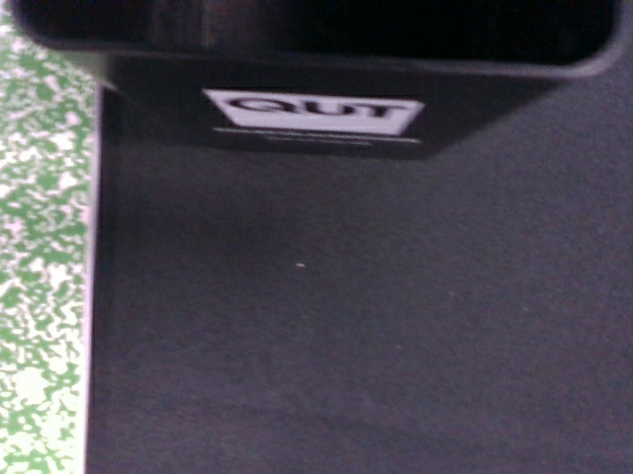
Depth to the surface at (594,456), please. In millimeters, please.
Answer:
226 mm.
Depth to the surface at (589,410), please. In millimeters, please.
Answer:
226 mm.
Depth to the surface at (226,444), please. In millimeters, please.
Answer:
227 mm.
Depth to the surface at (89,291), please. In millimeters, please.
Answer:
223 mm.
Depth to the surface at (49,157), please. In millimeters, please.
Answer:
219 mm.
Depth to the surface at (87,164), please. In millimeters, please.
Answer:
219 mm.
